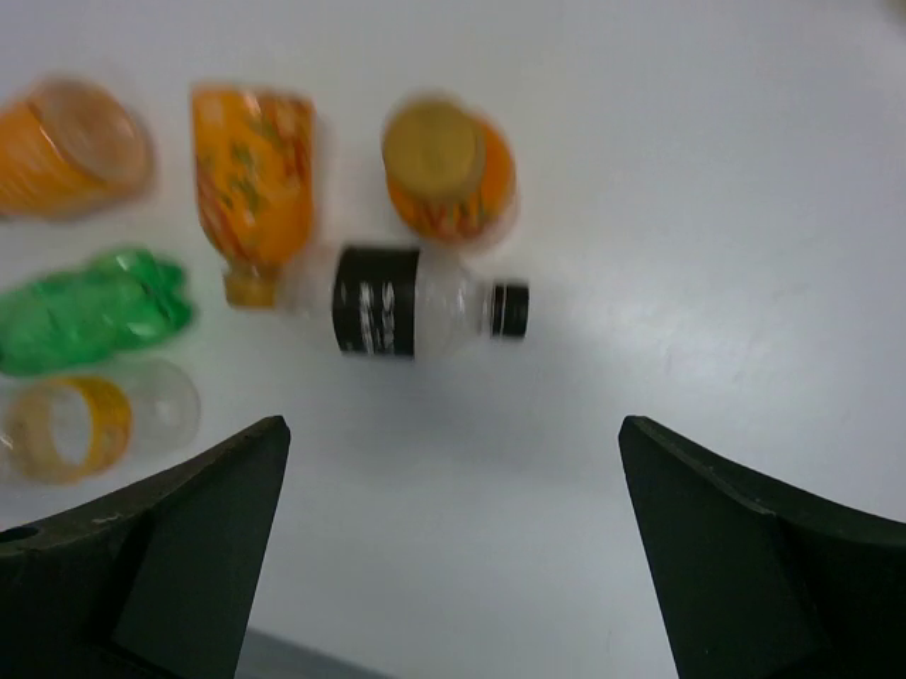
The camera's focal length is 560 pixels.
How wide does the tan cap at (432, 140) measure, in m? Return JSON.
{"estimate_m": 0.039}
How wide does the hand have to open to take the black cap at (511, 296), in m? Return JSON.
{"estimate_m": 0.019}
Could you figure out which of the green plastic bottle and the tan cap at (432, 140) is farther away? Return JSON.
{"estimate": "green plastic bottle"}
